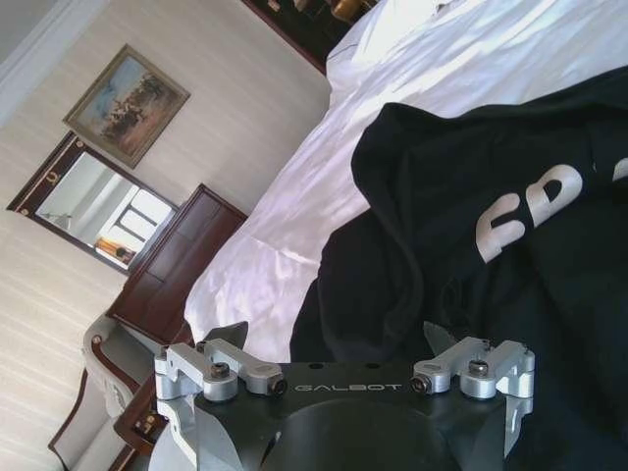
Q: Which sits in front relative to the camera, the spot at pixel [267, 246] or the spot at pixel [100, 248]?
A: the spot at pixel [267, 246]
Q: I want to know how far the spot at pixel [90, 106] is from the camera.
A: roughly 2.99 m
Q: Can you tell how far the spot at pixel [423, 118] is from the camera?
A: roughly 0.29 m
